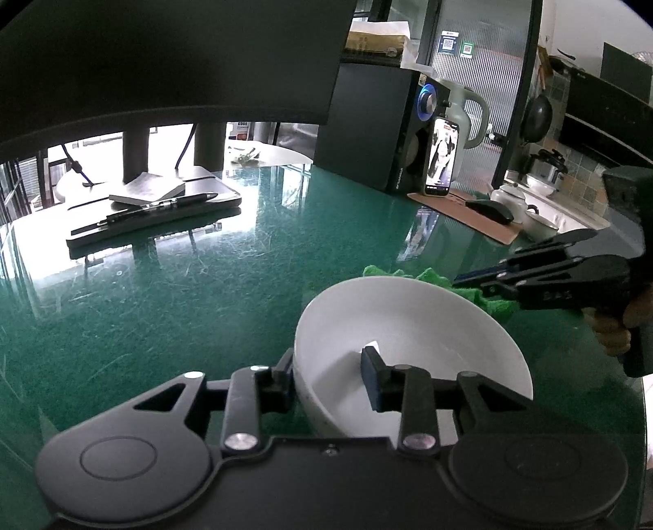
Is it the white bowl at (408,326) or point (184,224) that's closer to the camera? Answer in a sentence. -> The closer one is the white bowl at (408,326).
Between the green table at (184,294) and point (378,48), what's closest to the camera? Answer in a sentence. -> Pretty sure it's the green table at (184,294).
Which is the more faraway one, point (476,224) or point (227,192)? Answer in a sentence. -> It's point (476,224).
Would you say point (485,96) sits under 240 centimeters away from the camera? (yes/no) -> Yes
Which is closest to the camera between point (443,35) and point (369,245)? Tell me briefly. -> Point (369,245).
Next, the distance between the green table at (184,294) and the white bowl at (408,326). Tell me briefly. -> Around 15.7 centimeters, point to point.
